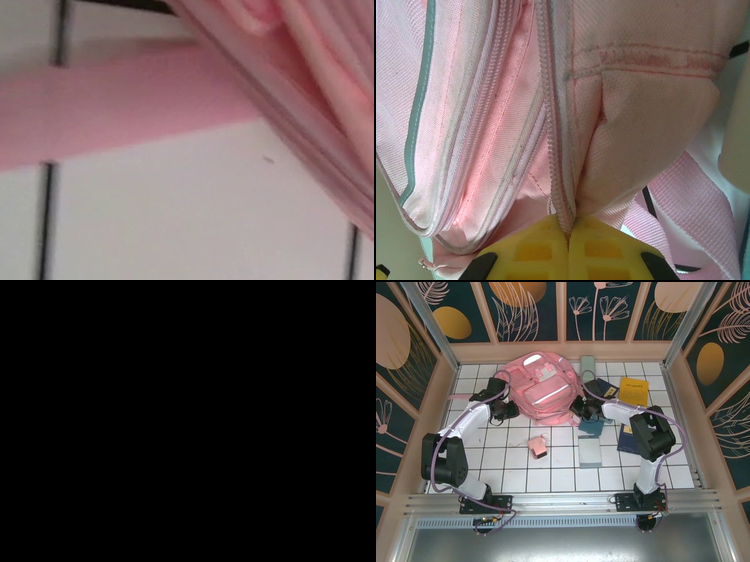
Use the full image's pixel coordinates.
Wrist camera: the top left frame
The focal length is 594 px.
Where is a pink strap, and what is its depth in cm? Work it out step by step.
Location: (64, 112)
Opposite edges: (63, 67), (79, 152)
Size in the image = √((79 - 63)² + (152 - 67)²) = 86 px
Real size ≈ 2.5 cm
Depth = focal length × real size / size in the image = 594 × 2.5 / 86 = 17.3 cm
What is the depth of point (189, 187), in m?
0.186
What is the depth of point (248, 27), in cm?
14.3
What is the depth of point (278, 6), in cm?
13.8
